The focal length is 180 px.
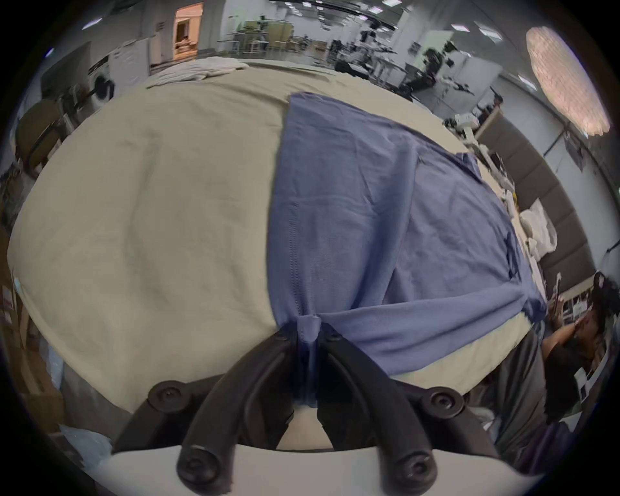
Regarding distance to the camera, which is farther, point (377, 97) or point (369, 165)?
point (377, 97)

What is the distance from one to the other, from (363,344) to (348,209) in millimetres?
113

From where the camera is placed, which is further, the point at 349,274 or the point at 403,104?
the point at 403,104

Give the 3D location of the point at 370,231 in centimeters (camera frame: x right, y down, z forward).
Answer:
(5.4, -1.6, 15.8)

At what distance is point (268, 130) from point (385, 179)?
5.94 inches

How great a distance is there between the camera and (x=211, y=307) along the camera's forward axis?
10.3 centimetres

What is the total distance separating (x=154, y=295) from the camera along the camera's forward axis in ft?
0.303

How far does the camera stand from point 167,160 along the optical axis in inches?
5.46

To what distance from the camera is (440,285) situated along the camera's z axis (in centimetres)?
15.7

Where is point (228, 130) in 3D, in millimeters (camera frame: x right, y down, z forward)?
(-98, -141, 175)

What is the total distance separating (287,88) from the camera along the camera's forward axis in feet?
0.923

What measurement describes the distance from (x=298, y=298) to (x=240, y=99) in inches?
12.52

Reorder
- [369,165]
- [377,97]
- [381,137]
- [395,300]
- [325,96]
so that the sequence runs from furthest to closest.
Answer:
[377,97] > [325,96] > [381,137] > [369,165] > [395,300]

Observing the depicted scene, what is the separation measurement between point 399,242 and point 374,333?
3.33 inches

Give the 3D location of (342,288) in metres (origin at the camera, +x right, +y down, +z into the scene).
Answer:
(0.024, 0.030, 0.131)

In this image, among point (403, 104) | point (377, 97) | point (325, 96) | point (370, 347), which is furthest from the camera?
point (403, 104)

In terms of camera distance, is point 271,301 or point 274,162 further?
point 274,162

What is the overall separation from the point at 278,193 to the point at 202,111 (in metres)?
0.209

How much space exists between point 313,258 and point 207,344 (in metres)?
0.094

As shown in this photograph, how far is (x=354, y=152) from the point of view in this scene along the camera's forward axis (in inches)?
7.90

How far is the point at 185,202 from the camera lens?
0.409 feet

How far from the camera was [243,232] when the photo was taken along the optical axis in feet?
0.423

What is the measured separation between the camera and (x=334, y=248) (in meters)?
0.141
